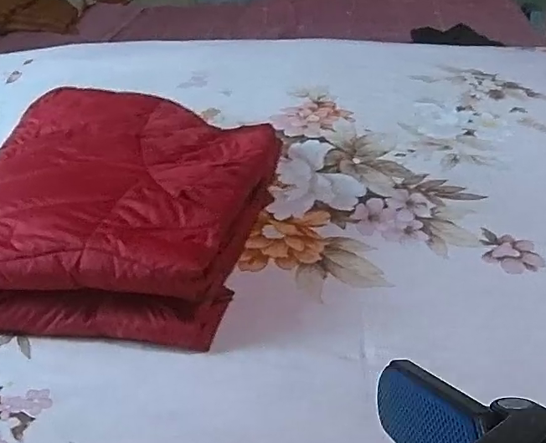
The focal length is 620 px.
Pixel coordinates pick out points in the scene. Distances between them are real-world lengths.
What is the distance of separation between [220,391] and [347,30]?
159.4cm

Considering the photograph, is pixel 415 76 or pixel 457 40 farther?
pixel 457 40

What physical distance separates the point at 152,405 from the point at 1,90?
0.575 meters

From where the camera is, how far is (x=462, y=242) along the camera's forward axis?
1.689ft

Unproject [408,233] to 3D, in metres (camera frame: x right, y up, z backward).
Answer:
(0.115, -0.010, -0.526)

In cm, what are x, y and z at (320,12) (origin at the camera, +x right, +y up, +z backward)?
(16.7, 68.0, -198.0)

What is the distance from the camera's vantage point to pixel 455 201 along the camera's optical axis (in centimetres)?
55.8

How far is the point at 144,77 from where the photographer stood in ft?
2.653

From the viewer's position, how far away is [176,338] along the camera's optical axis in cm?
43.3

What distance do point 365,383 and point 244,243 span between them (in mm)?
172

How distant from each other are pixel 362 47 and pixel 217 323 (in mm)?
578

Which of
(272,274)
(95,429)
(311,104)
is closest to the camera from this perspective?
(95,429)

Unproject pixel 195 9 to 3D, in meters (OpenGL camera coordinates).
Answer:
(-0.255, 0.737, -2.092)

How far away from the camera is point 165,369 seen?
1.375 ft

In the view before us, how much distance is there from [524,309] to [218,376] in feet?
0.774

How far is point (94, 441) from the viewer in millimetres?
371

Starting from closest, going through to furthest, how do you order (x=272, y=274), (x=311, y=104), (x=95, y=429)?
1. (x=95, y=429)
2. (x=272, y=274)
3. (x=311, y=104)

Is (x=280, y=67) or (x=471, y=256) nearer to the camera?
(x=471, y=256)

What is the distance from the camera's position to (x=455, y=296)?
46.4cm

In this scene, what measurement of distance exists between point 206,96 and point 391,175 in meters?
0.277

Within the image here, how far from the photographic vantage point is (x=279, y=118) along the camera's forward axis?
27.51 inches

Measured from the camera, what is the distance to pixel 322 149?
632 mm
